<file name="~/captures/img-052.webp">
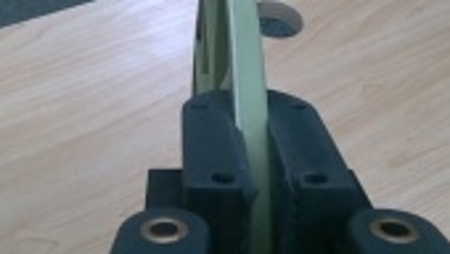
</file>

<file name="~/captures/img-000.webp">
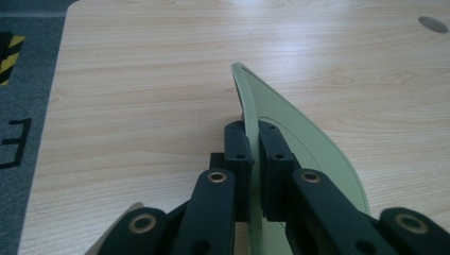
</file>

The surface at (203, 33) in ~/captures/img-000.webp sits 28.6 cm from the camera.
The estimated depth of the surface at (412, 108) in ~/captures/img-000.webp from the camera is 25.7 cm.
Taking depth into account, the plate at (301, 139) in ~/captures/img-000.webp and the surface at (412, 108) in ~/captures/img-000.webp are 18.5 cm apart.
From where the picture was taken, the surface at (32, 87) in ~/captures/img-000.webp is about 99.9 cm away.
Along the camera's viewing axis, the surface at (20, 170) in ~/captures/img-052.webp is 33.4 cm out.
